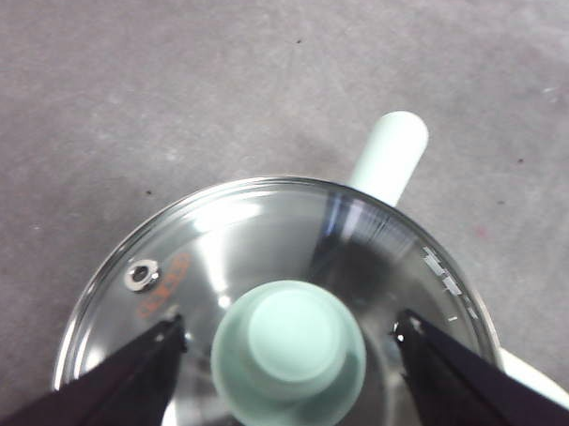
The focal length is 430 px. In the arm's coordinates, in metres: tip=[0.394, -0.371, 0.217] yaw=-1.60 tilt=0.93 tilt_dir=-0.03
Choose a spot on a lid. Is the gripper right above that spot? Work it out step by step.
Lid: pixel (238, 236)
Spot straight below the gripper: (294, 325)
Error right in the picture ~ -0.023 m
Error up in the picture ~ 0.049 m
Picture right, in the arm's axes = (cos(yaw), sin(yaw)) = (cos(-1.60), sin(-1.60)) = (-0.029, -1.000)
Picture up, in the arm's axes = (-sin(yaw), cos(yaw)) = (1.000, -0.029)
Move = error right * picture right + error up * picture up = -0.023 * (-0.029, -1.000) + 0.049 * (1.000, -0.029) = (0.050, 0.022) m
Target = tip + move = (0.394, -0.371) + (0.050, 0.022) = (0.444, -0.349) m
Length of the move = sqrt(0.050**2 + 0.022**2) = 0.055 m
Lined up (within 0.02 m)? 0.055 >= 0.02, so no
